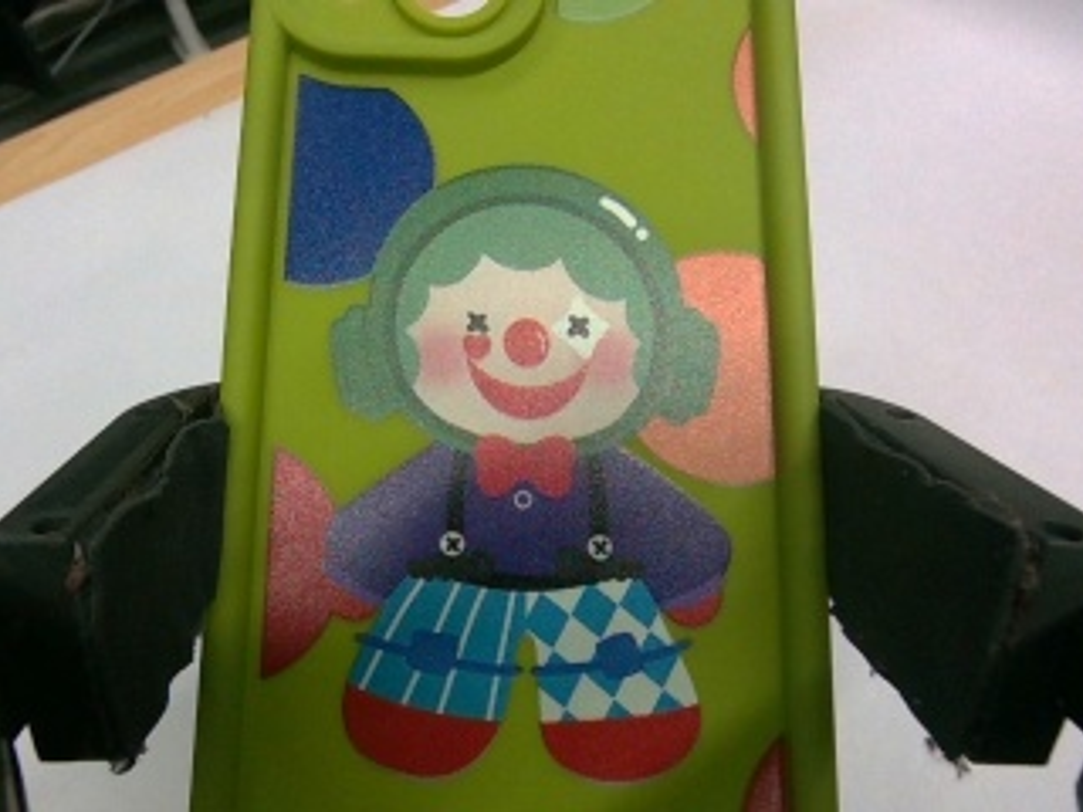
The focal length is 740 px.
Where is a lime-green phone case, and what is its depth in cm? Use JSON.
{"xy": [516, 634], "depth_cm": 7.9}
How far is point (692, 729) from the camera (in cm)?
7.8
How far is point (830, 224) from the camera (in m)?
0.276
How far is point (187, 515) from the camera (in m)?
0.075
